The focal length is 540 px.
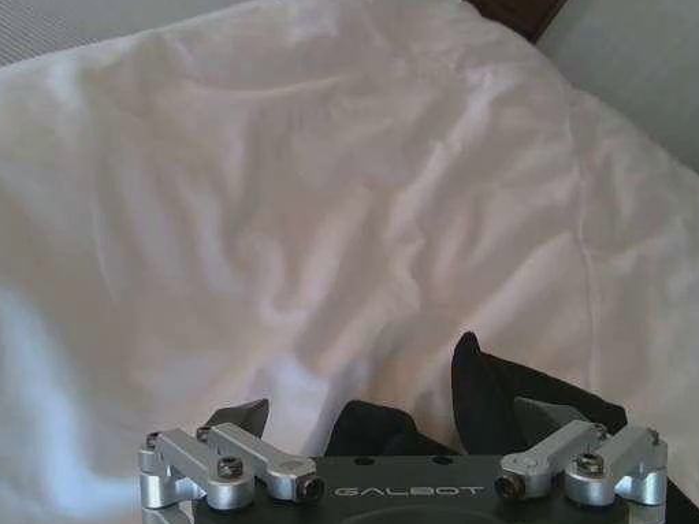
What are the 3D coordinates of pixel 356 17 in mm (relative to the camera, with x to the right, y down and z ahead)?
(9, -325, 730)

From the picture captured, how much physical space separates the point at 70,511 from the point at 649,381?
0.46 m

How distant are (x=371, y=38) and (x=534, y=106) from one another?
33.0cm

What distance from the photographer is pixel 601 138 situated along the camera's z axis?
1022 mm

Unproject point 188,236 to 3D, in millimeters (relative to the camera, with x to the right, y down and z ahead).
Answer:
(-94, -15, 318)

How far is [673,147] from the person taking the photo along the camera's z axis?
3.07 m

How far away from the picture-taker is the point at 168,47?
1.410 feet

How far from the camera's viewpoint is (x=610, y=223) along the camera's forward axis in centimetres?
71.6

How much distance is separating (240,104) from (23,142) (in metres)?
0.19

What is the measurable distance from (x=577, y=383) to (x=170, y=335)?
1.013 ft

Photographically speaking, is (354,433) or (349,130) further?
(349,130)

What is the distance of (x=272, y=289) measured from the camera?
33.3 cm

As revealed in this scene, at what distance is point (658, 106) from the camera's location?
9.879 feet

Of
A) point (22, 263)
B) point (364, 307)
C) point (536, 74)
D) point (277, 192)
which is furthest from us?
point (536, 74)

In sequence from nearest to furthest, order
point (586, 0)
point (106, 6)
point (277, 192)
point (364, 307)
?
point (364, 307), point (277, 192), point (106, 6), point (586, 0)

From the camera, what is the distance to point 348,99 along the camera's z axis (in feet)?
1.85

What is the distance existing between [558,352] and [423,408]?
6.55 inches

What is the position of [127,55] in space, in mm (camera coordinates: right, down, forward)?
(-155, -144, 386)

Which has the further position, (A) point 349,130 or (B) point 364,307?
(A) point 349,130

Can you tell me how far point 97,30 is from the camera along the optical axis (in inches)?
30.32

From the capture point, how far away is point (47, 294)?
237 mm

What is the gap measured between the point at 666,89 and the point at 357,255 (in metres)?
3.24

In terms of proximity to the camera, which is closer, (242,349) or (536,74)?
(242,349)
